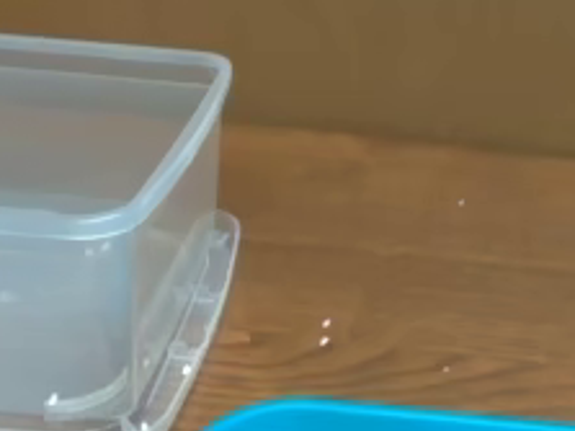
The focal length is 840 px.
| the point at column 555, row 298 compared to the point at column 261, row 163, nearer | The point at column 555, row 298 |
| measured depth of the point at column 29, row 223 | 292 millimeters |
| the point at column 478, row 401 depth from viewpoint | 365 millimeters |
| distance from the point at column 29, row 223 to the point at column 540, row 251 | 301 millimeters |
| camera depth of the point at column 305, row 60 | 611 millimeters |
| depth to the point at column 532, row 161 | 590 millimeters |
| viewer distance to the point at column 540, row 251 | 480 millimeters |
